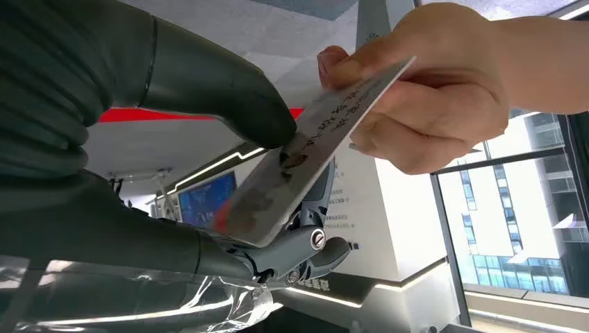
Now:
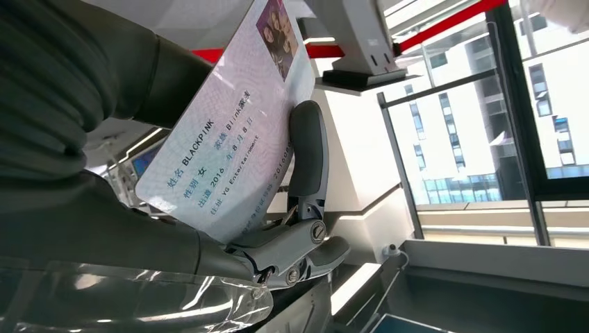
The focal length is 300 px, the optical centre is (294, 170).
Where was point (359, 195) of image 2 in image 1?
[399, 264]
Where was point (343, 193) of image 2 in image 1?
[381, 258]
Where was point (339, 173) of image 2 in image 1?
[379, 236]
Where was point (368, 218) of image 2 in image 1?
[407, 291]
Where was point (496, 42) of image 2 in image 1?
[562, 118]
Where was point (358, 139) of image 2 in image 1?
[401, 203]
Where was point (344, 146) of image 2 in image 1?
[386, 209]
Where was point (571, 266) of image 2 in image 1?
out of view
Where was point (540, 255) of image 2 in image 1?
out of view
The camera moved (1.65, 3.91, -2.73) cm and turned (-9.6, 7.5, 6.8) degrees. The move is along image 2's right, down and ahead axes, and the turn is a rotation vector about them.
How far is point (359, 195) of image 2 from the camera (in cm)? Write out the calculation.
Same point in image 1: (399, 264)
Lens distortion: small
With the camera's turn undone = (399, 264) rotated by (9.6, -7.5, -6.8) degrees = (361, 199)
Disparity in y = 199 - 195 = 4 px, too small to triangulate
Estimated depth: about 340.6 cm
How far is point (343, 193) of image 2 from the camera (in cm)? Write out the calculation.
Same point in image 1: (381, 258)
Lens distortion: small
With the camera's turn undone = (381, 258) rotated by (9.6, -7.5, -6.8) degrees = (344, 196)
Disparity in y = 196 - 193 = 3 px, too small to triangulate
Estimated depth: about 349.1 cm
